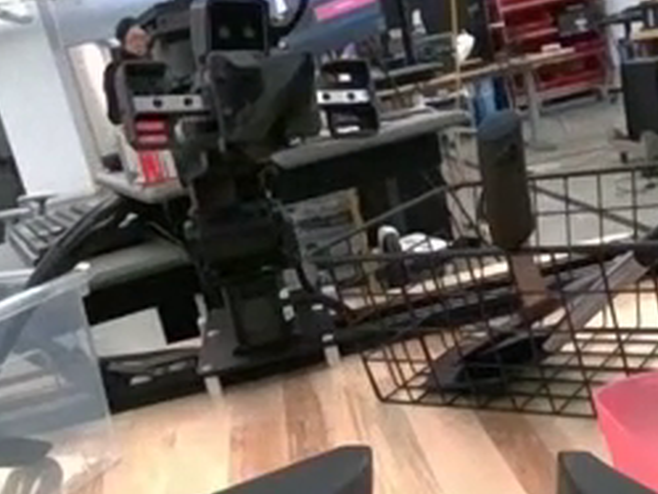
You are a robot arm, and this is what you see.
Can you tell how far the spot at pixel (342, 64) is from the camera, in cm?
65.3 cm from the camera.
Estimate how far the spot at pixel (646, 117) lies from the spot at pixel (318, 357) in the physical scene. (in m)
They're about 5.060 m apart.
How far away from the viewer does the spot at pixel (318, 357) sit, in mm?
It's roughly 755 mm from the lens.
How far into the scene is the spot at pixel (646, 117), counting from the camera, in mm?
The spot at pixel (646, 117) sits about 5326 mm away.
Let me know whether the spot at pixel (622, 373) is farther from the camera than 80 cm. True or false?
False.
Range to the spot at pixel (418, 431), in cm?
Depth: 57.4 cm.
